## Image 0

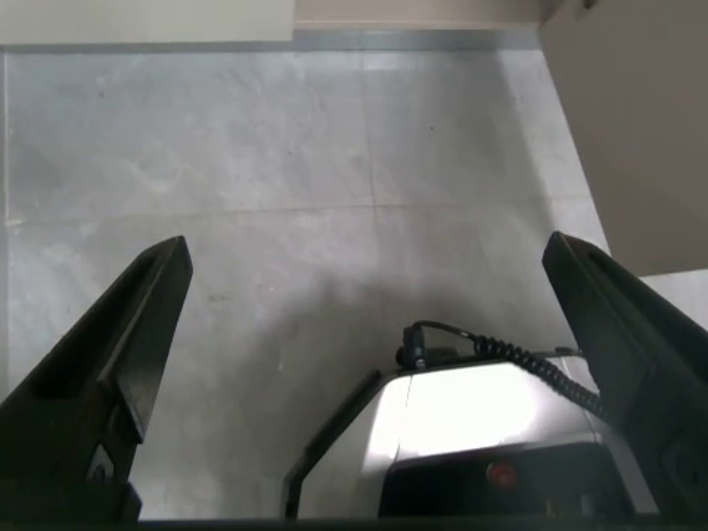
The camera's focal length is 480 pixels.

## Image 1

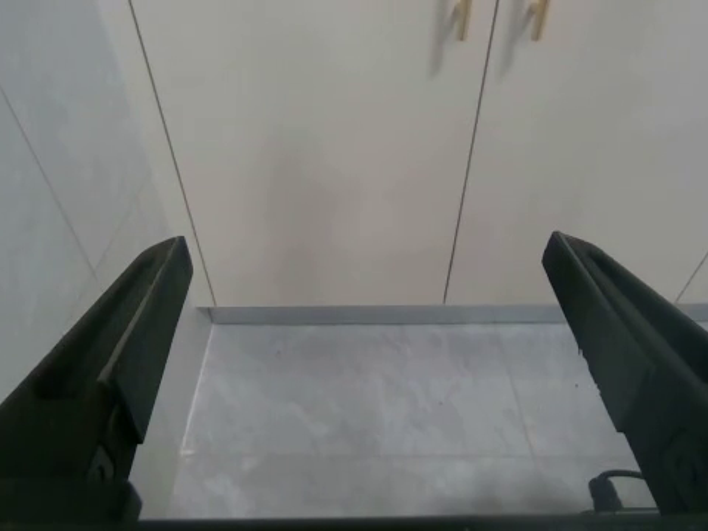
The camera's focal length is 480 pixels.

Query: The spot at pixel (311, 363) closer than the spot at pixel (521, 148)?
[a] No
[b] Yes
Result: [a] No
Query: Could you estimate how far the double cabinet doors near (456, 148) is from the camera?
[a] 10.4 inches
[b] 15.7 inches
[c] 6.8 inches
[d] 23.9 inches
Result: [d] 23.9 inches
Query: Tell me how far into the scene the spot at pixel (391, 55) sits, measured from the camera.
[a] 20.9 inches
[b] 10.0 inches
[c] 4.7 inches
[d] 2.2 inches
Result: [a] 20.9 inches
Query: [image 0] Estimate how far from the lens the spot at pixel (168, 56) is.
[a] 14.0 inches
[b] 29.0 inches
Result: [b] 29.0 inches
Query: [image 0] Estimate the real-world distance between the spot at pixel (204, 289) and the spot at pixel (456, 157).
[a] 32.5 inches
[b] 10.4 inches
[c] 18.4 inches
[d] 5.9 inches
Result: [c] 18.4 inches
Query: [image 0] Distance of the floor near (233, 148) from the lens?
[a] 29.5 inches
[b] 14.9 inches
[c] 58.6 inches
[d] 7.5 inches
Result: [a] 29.5 inches
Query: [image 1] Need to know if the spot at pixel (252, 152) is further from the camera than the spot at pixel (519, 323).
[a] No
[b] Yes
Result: [a] No
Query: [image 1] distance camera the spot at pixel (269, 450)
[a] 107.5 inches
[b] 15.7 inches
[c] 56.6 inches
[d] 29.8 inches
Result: [d] 29.8 inches
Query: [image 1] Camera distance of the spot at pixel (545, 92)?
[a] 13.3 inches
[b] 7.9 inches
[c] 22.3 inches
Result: [c] 22.3 inches
